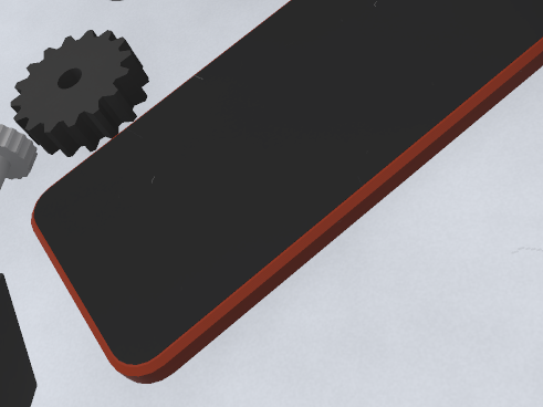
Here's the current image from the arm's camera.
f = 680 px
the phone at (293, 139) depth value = 0.17 m
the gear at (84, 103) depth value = 0.19 m
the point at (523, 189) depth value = 0.15 m
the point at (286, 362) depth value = 0.14 m
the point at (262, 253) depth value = 0.15 m
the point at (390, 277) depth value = 0.15 m
